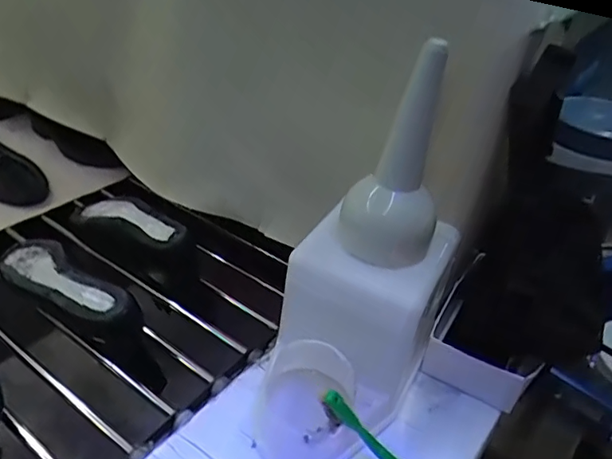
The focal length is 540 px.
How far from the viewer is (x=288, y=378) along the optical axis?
0.542 meters

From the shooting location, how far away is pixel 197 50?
61.2cm

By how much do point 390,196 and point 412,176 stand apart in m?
0.322

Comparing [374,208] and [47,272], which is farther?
[47,272]

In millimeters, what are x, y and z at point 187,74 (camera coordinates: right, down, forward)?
(-145, -189, 646)

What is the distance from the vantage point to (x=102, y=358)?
1.999 feet

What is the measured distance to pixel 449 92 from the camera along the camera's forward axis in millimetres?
517

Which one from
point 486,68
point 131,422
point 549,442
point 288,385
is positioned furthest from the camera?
point 549,442

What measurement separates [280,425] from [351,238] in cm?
19.2

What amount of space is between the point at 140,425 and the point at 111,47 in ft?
1.741

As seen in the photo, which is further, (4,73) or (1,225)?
(4,73)

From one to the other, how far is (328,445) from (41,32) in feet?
2.457

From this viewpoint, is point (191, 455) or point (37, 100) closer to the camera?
point (191, 455)

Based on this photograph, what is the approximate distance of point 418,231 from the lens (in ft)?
1.655

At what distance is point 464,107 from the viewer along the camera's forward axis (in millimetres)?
531

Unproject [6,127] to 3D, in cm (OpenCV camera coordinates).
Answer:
(-60.0, -20.4, 103.7)

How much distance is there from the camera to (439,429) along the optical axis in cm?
55.8

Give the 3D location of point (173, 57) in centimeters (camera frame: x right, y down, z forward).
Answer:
(-16.4, -21.2, 65.3)

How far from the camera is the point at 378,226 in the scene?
0.500m

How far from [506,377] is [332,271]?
213mm

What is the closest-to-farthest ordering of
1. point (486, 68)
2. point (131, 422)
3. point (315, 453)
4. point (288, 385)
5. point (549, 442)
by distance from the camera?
1. point (486, 68)
2. point (315, 453)
3. point (288, 385)
4. point (131, 422)
5. point (549, 442)

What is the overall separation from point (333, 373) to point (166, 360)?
230 millimetres

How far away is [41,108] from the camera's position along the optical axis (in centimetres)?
92.2
